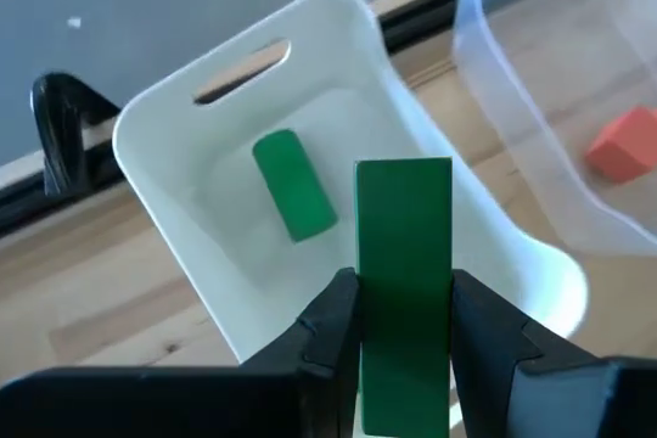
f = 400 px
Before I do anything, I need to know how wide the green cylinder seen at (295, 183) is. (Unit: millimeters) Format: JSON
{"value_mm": 29}
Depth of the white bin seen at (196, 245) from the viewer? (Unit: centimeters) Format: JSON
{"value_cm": 19.6}
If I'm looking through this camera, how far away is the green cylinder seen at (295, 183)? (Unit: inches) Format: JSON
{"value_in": 9.3}
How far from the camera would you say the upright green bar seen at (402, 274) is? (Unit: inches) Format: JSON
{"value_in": 3.7}
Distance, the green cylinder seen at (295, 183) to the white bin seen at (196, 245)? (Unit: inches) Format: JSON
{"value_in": 2.7}
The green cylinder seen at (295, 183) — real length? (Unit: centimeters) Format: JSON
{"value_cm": 6.7}
